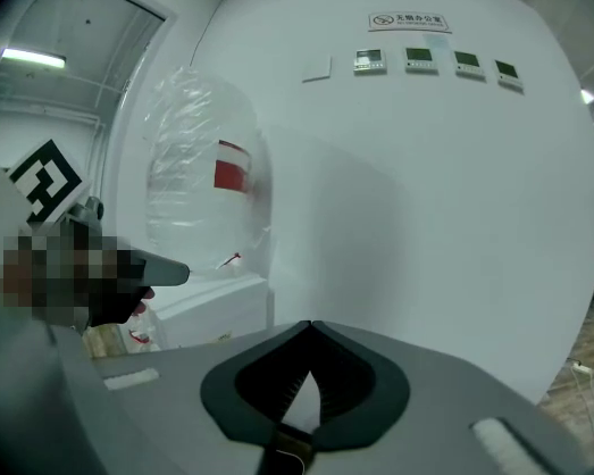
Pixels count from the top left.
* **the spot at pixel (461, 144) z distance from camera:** 0.242 m
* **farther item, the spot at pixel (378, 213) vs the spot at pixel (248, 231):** the spot at pixel (248, 231)
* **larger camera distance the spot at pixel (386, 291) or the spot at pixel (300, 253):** the spot at pixel (300, 253)
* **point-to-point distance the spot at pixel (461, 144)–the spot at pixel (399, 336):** 0.458 m
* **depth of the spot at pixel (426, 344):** 0.294 m
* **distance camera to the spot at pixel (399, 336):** 0.326 m
